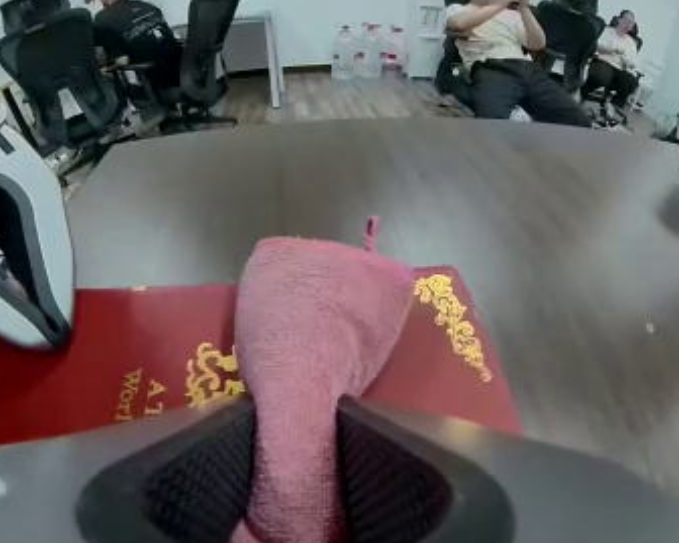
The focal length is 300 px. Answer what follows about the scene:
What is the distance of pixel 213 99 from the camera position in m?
1.471

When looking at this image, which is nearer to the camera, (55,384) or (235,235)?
(55,384)

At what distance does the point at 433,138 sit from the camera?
1.166ft

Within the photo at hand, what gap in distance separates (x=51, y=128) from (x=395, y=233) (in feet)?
6.687

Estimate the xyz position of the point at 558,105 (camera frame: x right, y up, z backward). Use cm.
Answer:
(110.8, 78.4, -124.5)

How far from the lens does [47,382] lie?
0.337 feet

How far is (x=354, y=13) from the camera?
2292 millimetres

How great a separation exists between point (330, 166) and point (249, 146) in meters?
0.105

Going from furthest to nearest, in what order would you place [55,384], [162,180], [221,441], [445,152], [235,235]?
[445,152] > [162,180] > [235,235] > [55,384] > [221,441]

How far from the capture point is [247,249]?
223mm

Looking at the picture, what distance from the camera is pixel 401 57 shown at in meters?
2.643

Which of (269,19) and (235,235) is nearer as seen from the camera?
(235,235)

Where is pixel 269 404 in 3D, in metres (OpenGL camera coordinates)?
(-0.023, -0.046, -0.098)

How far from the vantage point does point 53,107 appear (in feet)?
3.555

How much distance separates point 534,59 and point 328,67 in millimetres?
1937

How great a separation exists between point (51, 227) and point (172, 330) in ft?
0.267

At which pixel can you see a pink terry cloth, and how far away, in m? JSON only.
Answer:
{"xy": [308, 317], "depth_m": 0.110}

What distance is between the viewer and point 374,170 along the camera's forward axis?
0.302 meters

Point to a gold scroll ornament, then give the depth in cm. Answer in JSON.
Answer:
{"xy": [455, 317], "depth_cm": 13.7}
